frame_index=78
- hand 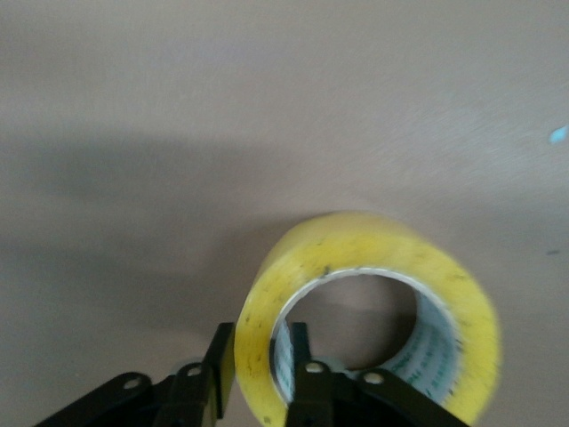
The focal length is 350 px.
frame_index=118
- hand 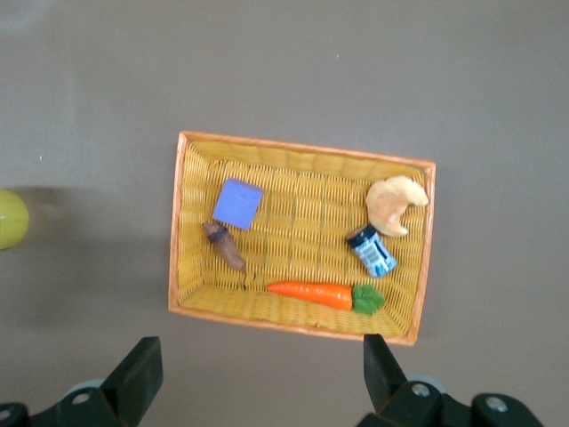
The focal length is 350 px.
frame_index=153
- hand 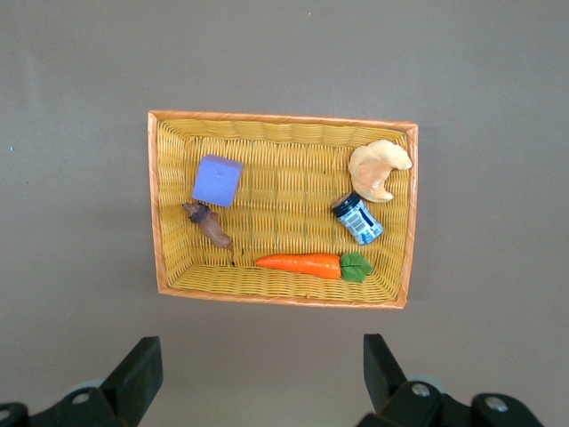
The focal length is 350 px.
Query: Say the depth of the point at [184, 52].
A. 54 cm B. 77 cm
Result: A
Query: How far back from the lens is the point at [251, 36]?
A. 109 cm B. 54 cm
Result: B
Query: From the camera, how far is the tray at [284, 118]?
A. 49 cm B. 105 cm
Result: A
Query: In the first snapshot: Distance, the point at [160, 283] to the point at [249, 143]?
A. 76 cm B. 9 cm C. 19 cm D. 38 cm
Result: B
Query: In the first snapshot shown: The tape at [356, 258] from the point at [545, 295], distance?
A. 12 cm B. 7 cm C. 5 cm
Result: A
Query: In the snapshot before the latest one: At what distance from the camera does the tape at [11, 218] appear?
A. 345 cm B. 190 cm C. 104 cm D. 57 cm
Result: D
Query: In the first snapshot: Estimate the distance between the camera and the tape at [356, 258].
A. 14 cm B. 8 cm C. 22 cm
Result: A
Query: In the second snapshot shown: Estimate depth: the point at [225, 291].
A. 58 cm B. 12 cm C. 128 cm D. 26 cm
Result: A
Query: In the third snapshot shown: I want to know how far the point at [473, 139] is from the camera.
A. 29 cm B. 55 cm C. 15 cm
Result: B
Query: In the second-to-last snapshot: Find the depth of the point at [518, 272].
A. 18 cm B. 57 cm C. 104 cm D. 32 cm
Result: B
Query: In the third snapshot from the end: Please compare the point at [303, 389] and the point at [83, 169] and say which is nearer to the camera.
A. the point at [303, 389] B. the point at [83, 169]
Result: A
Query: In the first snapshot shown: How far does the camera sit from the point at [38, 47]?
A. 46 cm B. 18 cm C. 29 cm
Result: B
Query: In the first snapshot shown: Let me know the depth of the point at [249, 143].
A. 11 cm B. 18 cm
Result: B
